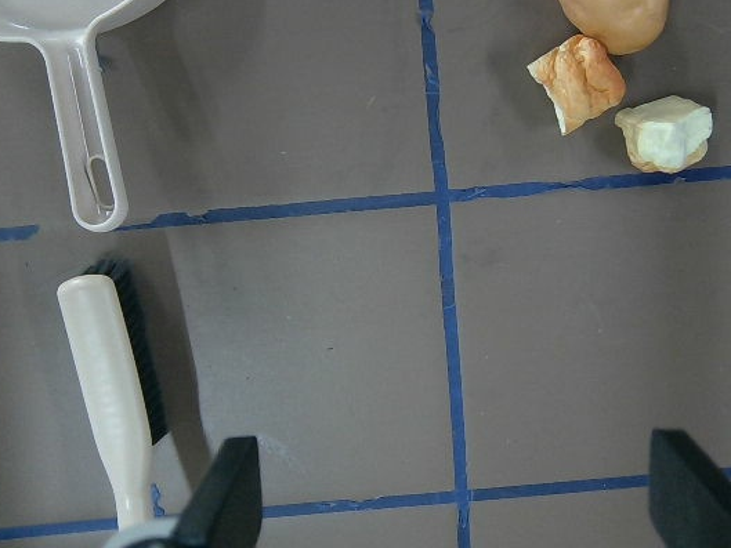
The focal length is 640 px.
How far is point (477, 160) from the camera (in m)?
0.477
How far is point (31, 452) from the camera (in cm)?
50.7
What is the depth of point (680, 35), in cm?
46.4
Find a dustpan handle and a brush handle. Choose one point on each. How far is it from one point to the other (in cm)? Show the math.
Dustpan handle: at (97, 189), depth: about 41.7 cm
Brush handle: at (87, 298), depth: about 43.6 cm
Gap across the image: about 7.5 cm
Depth gap = 43.6 - 41.7 = 1.9 cm
Total distance = sqrt(gap across the image^2 + depth gap^2) = sqrt(7.5^2 + 1.9^2) = 7.7 cm
